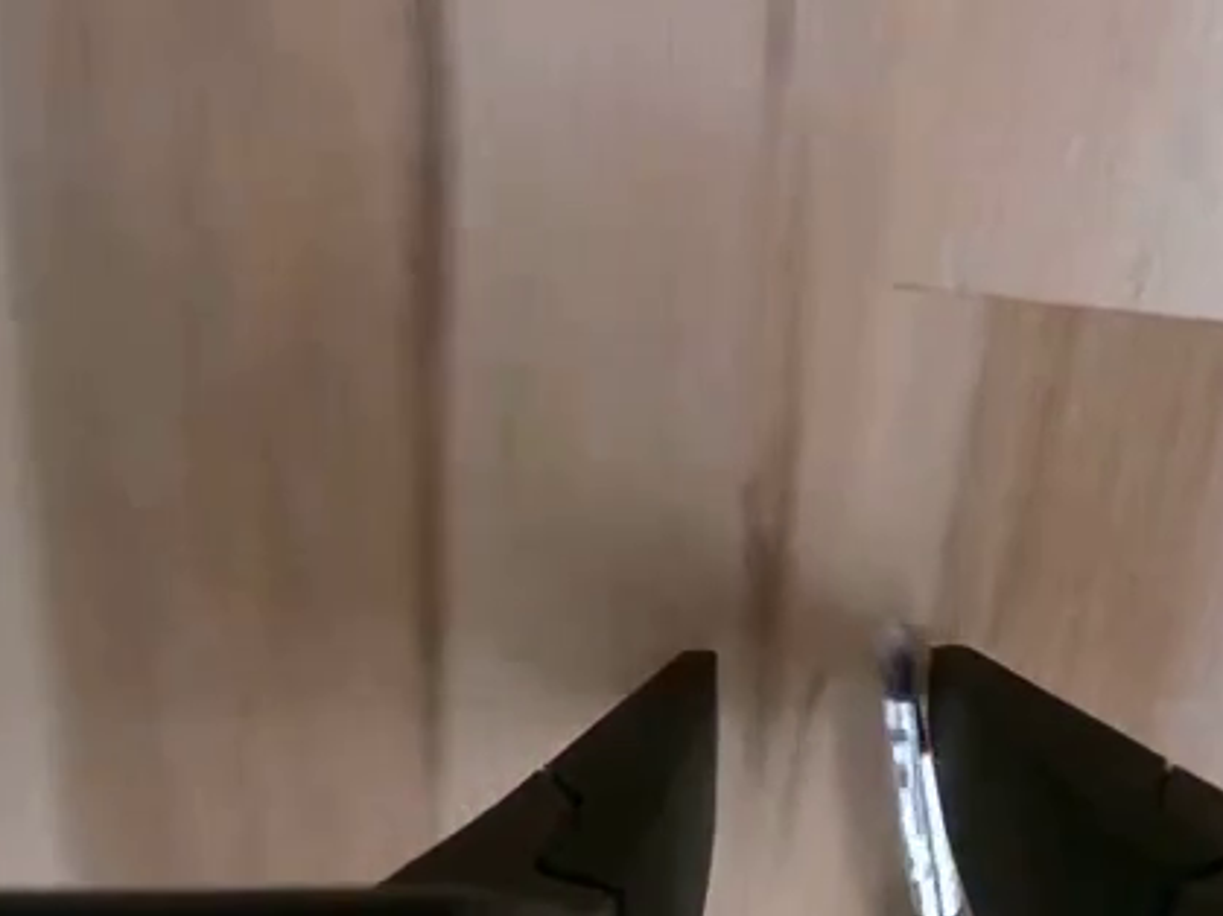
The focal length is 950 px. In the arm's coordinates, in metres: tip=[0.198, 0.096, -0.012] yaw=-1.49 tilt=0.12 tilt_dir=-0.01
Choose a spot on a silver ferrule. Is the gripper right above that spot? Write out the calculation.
Silver ferrule: at (906, 780)
Spot straight below the gripper: (838, 678)
Error right in the image ~ 0.008 m
Error up in the image ~ -0.012 m
Image right, in the arm's axes = (cos(yaw), sin(yaw)) = (cos(-1.49), sin(-1.49)) = (0.081, -0.997)
Image up, in the arm's axes = (-sin(yaw), cos(yaw)) = (0.997, 0.081)
Move = error right * image right + error up * image up = 0.008 * (0.081, -0.997) + (-0.012) * (0.997, 0.081) = (-0.011, -0.009) m
Goal = tip + move = (0.198, 0.096) + (-0.011, -0.009) = (0.187, 0.087) m
Distance to move = sqrt((-0.011)**2 + (-0.009)**2) = 0.014 m
Lined up (within 0.02 m)? 0.014 < 0.02, so yes
